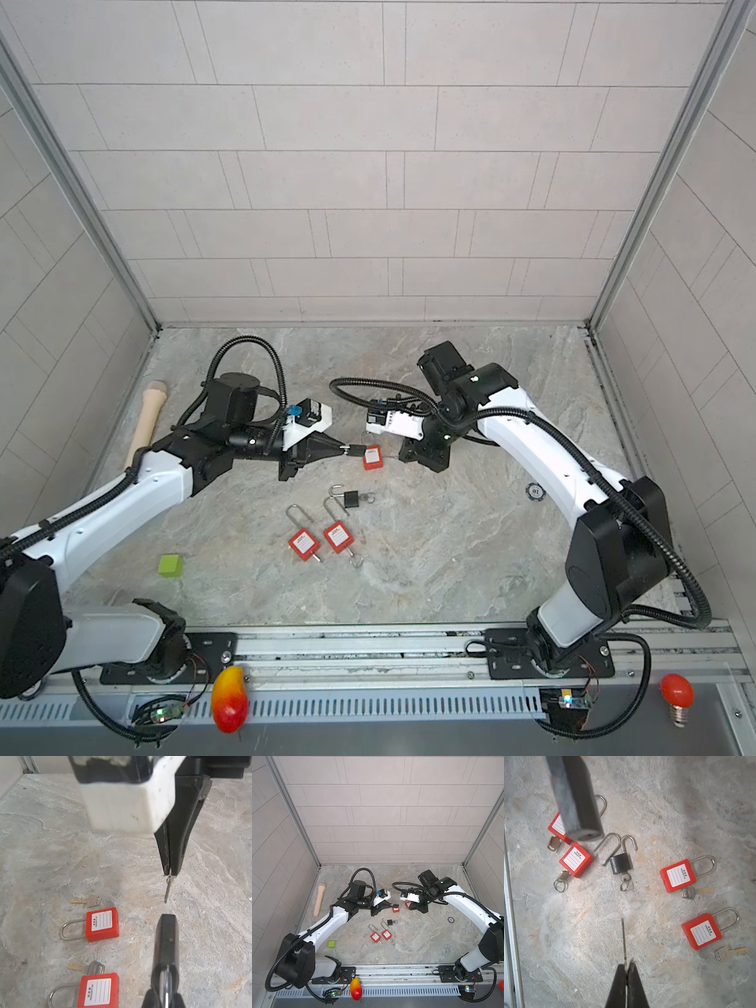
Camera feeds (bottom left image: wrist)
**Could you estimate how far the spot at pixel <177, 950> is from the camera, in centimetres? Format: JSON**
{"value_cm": 10.3}

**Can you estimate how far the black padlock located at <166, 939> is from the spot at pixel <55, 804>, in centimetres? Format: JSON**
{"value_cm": 56.9}

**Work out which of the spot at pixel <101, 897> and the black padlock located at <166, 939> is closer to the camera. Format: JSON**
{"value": "black padlock located at <166, 939>"}

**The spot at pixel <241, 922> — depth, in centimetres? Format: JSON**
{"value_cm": 31.6}

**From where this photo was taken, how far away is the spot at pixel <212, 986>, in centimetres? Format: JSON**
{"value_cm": 27.6}

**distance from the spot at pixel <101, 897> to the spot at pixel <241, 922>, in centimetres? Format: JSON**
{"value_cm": 23.0}

